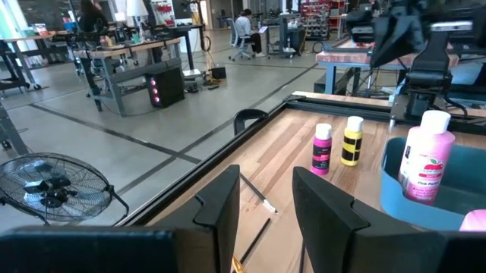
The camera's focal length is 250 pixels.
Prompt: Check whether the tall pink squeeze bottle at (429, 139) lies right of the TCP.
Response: Yes.

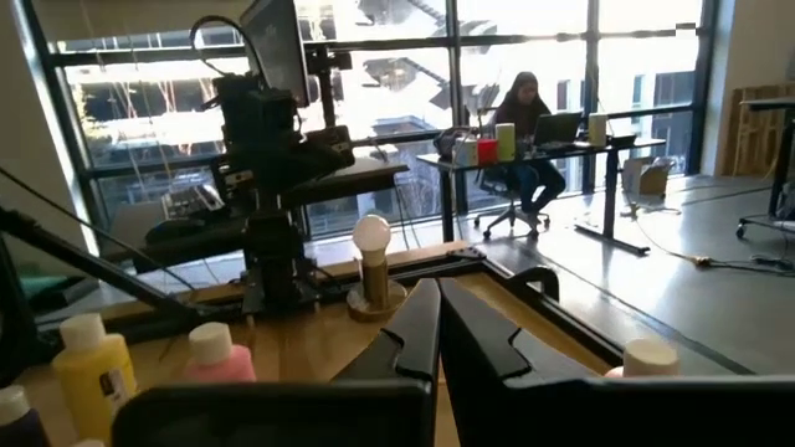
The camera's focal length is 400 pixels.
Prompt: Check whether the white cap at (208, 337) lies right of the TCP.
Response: No.

